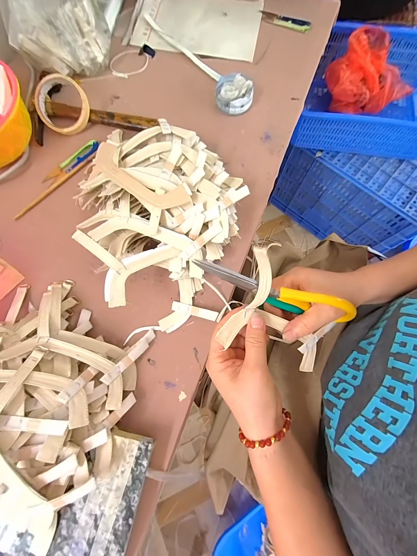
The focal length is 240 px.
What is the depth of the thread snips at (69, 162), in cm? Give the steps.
Opposite edges: (44, 181), (98, 141)
Actual size ≈ 12.0 cm
Apparent size = √((98 − 44)² + (181 − 141)²) = 67 px
Distance = focal length × actual size ÷ apparent size = 240 × 12.0 ÷ 67 = 43.0 cm
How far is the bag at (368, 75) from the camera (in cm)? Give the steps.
Opposite edges: (366, 25), (366, 114)
Actual size ≈ 29.3 cm
Apparent size = 114 − 25 = 89 px
Distance = focal length × actual size ÷ apparent size = 240 × 29.3 ÷ 89 = 79.0 cm
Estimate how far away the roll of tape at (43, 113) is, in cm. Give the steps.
Opposite edges: (61, 74), (61, 134)
Actual size ≈ 10.8 cm
Apparent size = 134 − 74 = 60 px
Distance = focal length × actual size ÷ apparent size = 240 × 10.8 ÷ 60 = 43.2 cm
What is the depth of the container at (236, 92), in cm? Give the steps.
Opposite edges: (234, 73), (234, 116)
Actual size ≈ 8.1 cm
Apparent size = 116 − 73 = 43 px
Distance = focal length × actual size ÷ apparent size = 240 × 8.1 ÷ 43 = 45.2 cm
